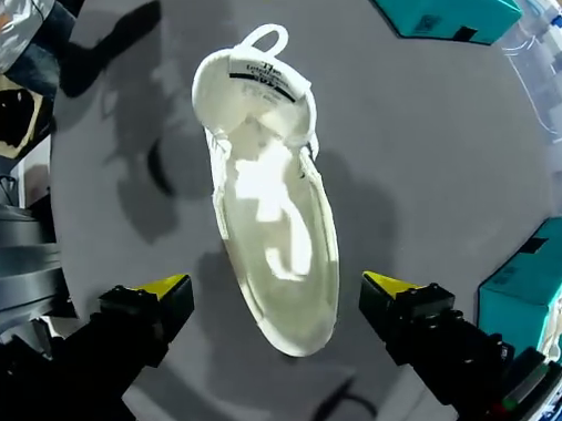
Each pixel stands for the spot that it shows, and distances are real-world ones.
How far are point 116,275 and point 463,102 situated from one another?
0.556 metres

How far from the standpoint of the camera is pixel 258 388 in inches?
9.58

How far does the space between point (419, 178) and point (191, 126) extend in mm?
282

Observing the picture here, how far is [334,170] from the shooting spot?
0.250 meters

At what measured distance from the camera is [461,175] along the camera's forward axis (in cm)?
24.9

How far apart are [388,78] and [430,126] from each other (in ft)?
0.282

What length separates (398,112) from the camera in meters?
0.252

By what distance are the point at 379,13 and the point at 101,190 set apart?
0.498 meters

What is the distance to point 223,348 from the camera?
245 mm

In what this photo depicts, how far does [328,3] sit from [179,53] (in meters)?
0.244

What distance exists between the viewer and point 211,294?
24.7cm

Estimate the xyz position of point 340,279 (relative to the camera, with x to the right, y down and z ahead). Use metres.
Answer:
(0.066, 0.077, 0.248)

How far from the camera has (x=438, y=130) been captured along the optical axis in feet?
0.823

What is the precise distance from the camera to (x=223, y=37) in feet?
0.835

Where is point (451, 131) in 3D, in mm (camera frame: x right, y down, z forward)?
(239, -105, 251)

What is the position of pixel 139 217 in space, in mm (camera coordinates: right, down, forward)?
(-171, 11, 248)

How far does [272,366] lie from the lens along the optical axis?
0.245 metres

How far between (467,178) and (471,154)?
0.040 meters
